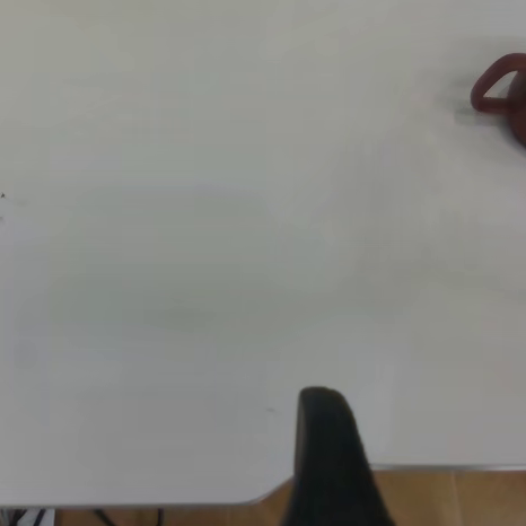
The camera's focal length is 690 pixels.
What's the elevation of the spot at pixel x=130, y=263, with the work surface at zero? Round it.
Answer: It's 0 centimeters up.
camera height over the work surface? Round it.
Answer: The camera is at 48 centimeters.
